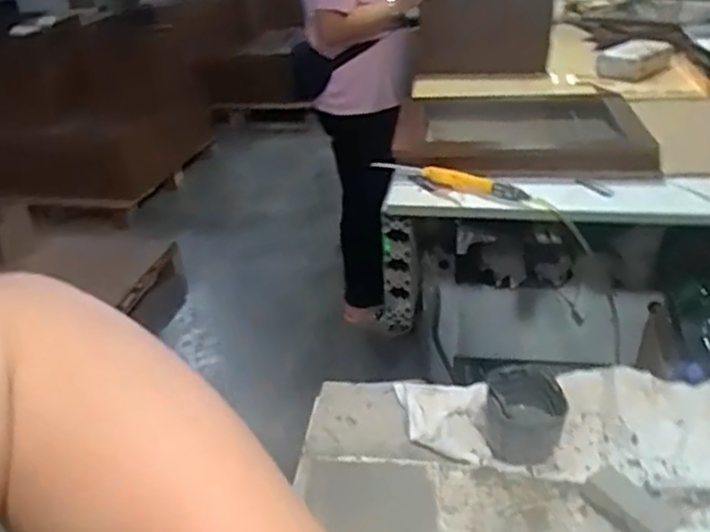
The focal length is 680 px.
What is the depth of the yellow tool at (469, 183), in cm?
119.4
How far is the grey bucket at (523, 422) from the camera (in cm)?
60.5
